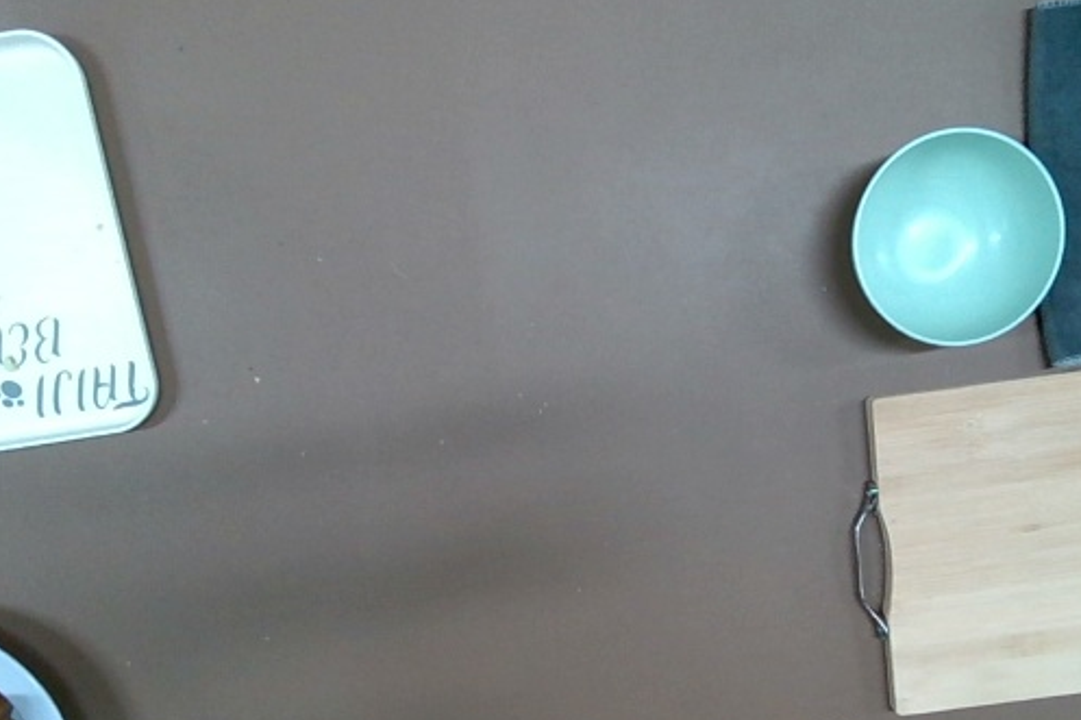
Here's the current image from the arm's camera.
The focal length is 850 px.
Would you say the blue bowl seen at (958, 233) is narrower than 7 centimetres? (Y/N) N
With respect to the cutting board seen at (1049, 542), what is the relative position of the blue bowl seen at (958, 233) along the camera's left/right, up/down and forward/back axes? 7.8 centimetres to the left, 21.2 centimetres up and 3.2 centimetres back
